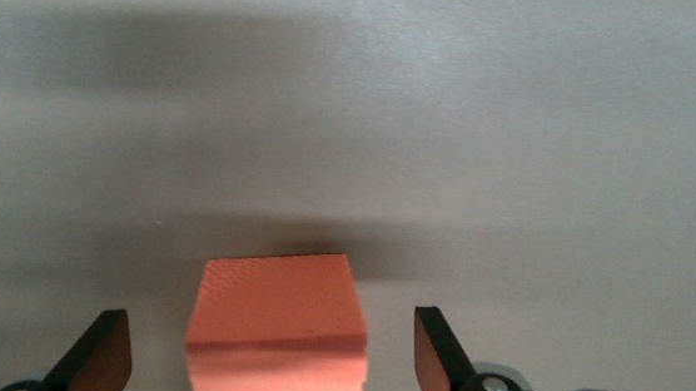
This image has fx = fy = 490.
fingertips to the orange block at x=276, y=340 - 0.012 m.
